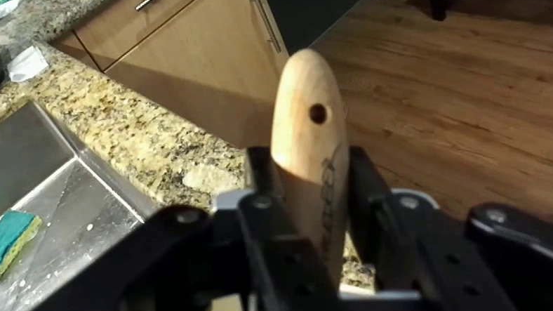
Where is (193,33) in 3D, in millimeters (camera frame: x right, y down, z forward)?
(-198, -291, 1202)

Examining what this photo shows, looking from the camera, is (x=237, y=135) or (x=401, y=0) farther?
(x=401, y=0)

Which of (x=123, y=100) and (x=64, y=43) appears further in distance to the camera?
(x=64, y=43)

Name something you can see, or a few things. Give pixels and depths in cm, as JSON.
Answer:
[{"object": "green sponge", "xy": [2, 244], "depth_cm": 75.1}, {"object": "handle", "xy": [309, 121], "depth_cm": 15.2}]

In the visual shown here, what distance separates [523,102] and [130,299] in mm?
1655

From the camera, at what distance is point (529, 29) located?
1762mm

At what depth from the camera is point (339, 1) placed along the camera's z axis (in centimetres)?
228.7

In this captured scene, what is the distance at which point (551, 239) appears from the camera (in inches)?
4.75

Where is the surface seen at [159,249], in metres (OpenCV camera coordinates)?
(-0.025, 0.020, 0.108)

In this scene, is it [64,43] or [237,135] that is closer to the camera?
[64,43]

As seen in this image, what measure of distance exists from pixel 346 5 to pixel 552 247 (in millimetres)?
2240

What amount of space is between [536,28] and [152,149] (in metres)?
1.598

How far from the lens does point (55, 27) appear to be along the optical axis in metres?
0.964

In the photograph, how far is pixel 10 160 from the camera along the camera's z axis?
0.800 m

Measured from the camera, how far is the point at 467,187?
4.692 feet

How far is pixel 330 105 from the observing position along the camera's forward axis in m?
0.154

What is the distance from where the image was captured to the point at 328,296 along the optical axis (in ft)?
0.298

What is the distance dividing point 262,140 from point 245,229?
4.561 feet
